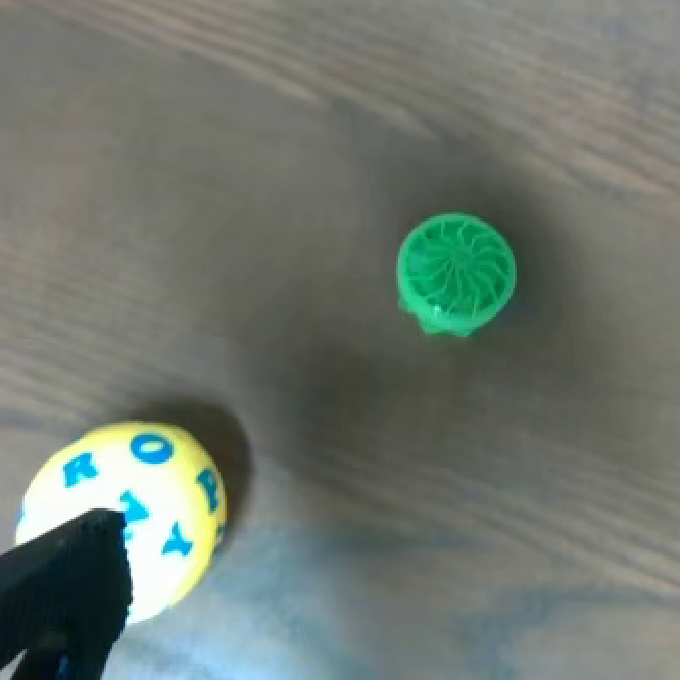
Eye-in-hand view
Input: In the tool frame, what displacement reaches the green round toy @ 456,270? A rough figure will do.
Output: right: 9 millimetres, down: 37 millimetres and forward: 194 millimetres
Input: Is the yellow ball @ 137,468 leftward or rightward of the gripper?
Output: left
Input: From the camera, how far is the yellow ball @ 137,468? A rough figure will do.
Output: 212 millimetres
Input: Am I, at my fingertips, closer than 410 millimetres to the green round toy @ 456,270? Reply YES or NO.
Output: YES
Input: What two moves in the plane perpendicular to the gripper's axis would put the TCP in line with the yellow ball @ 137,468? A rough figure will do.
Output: left: 95 millimetres and down: 65 millimetres
